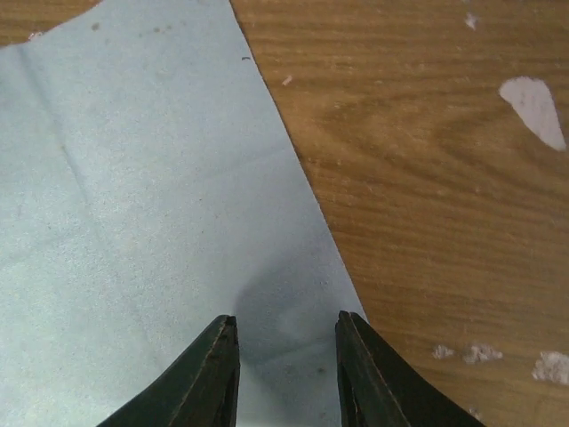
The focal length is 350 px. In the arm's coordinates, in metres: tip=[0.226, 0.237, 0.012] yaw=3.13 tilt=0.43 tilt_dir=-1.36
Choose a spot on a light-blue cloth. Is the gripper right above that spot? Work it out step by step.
Light-blue cloth: at (161, 213)
Going straight down, the gripper lands at: (288, 330)
Error right in the picture ≈ -0.036 m
Error up in the picture ≈ 0.035 m
Picture right, in the arm's axes = (cos(yaw), sin(yaw)) = (cos(3.13), sin(3.13)) = (-1.000, 0.012)
Picture up, in the arm's axes = (-sin(yaw), cos(yaw)) = (-0.012, -1.000)
Move = error right × picture right + error up × picture up = -0.036 × (-1.000, 0.012) + 0.035 × (-0.012, -1.000) = (0.036, -0.035) m
Target = tip + move = (0.226, 0.237) + (0.036, -0.035) = (0.262, 0.202) m
Distance to move = √(0.036² + (-0.035)²) = 0.050 m
Lined up (within 0.02 m)? 0.050 ≥ 0.02, so no
